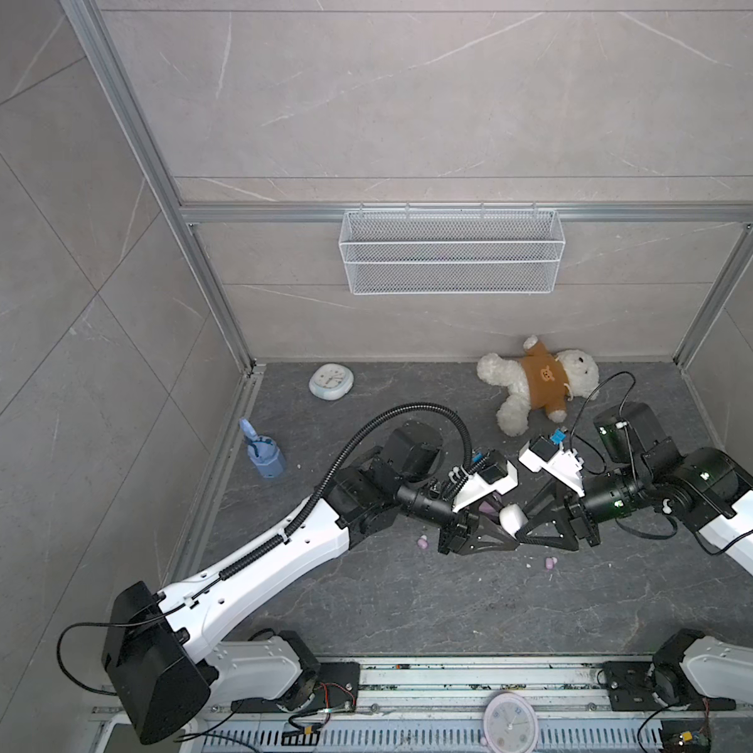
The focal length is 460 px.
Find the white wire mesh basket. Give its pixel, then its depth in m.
(379, 251), 0.915 m
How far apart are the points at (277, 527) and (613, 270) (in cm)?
93.0
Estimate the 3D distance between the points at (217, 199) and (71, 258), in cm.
31.6
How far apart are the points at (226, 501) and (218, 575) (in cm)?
59.6
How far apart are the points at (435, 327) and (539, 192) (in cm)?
41.2
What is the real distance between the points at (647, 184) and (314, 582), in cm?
101.1
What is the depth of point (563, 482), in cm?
57.4
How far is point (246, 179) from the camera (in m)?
0.902
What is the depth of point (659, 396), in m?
1.168
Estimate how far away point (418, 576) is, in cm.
87.1
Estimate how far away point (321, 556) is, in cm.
49.7
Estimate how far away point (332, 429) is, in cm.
109.7
